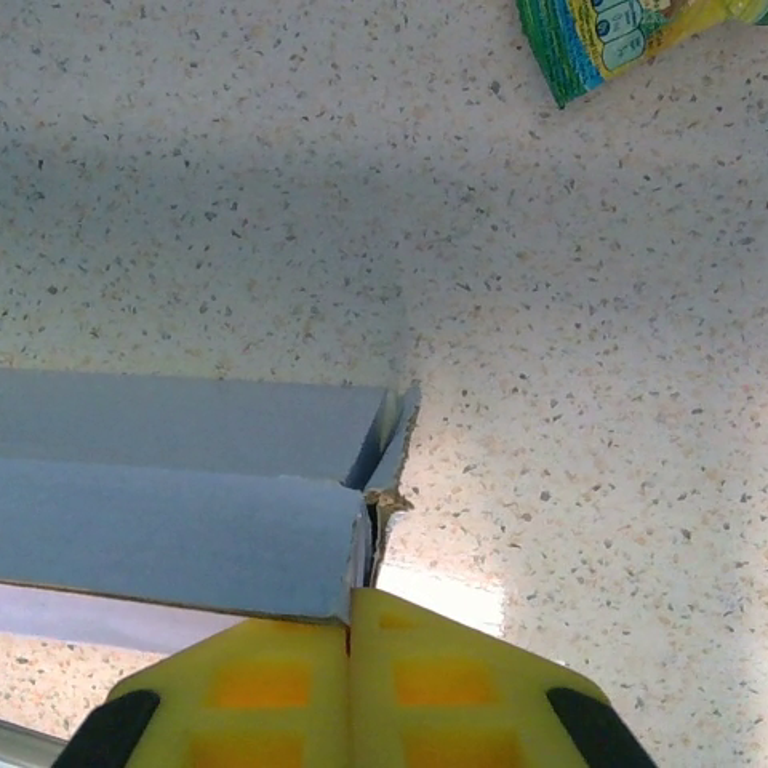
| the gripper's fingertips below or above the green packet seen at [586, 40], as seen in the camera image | Below. |
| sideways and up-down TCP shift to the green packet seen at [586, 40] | 7.1 cm to the right, 8.4 cm up. |
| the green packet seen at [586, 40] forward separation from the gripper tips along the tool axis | 14.3 cm. |
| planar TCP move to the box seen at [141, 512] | 2.9 cm to the left, 1.9 cm up. |
